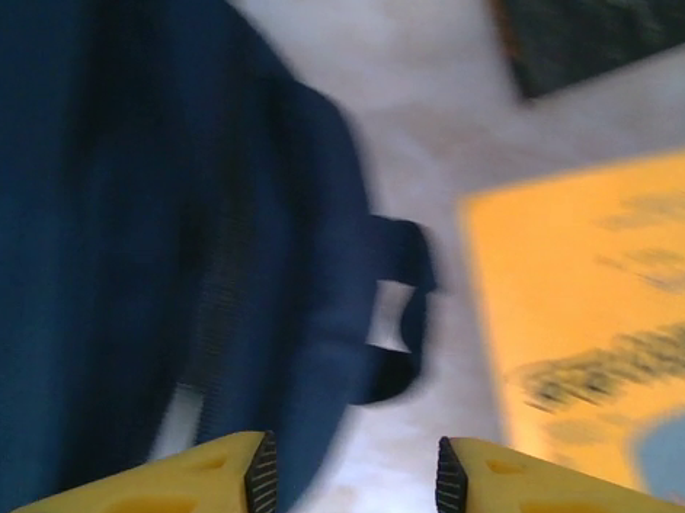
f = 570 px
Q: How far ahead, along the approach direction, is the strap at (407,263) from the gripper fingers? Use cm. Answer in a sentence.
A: Along the gripper's pointing direction, the strap at (407,263) lies ahead of the fingertips by 12.2 centimetres.
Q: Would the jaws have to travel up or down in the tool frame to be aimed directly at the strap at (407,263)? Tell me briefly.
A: It's down.
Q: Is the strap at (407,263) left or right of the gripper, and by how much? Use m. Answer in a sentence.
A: The side offset from the fingertips to the strap at (407,263) works out to 0.018 metres right.
